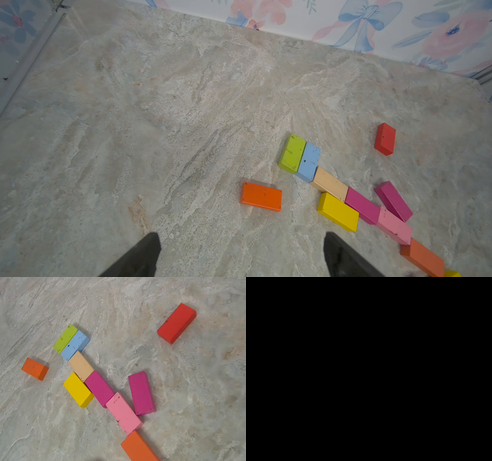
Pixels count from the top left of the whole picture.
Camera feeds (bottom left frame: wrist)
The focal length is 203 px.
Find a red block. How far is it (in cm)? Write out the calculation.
Position in the image: (177, 323)
Edge pixels: (163, 338), (190, 307)
Size in pixels = √((190 − 163)² + (338 − 307)²) = 41 px
Physical size ≈ 6.7 cm
Depth = focal length × physical size / size in pixels = 203 × 6.7 / 41 = 33.2 cm
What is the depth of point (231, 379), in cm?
28.9
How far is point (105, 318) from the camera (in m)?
0.429
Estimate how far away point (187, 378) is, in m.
0.316
